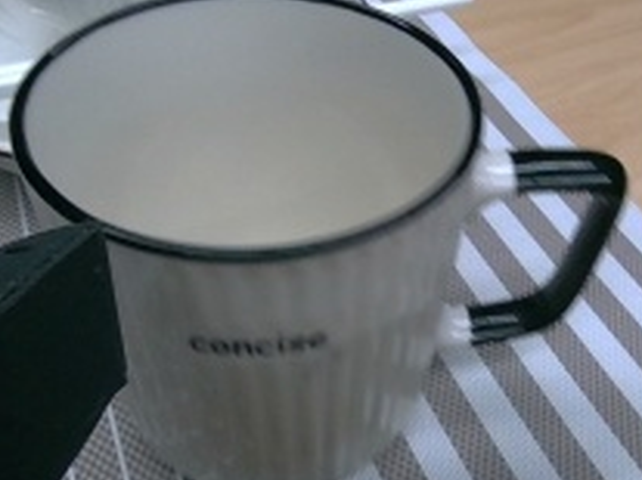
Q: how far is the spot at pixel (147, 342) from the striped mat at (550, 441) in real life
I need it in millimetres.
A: 118 millimetres
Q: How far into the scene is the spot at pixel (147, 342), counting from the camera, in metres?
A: 0.138 metres
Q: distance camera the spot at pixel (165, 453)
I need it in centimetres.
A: 17.5 centimetres
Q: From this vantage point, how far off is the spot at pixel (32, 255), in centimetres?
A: 8.2 centimetres
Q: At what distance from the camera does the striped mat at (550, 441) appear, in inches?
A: 7.4 inches
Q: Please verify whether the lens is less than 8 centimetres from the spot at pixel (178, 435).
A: no
